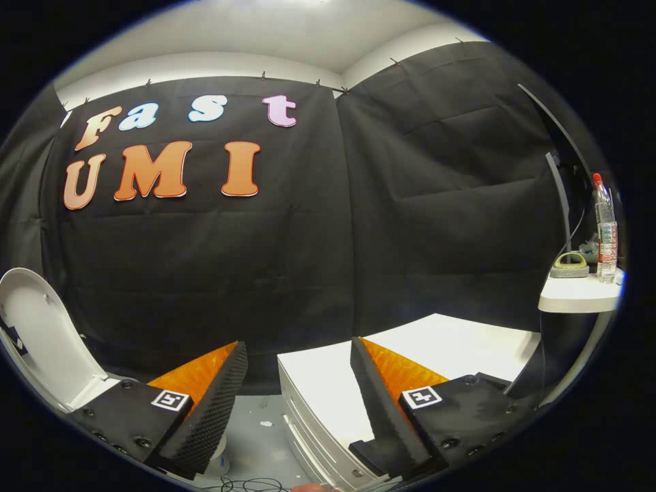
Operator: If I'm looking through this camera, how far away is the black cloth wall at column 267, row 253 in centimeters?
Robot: 97.0 centimetres from the camera.
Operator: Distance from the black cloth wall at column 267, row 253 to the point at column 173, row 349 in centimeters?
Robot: They're about 71.7 centimetres apart.
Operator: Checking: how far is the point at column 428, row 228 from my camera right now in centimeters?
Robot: It's about 87.8 centimetres away.
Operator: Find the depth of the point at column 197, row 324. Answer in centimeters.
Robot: 81.3 centimetres from the camera.
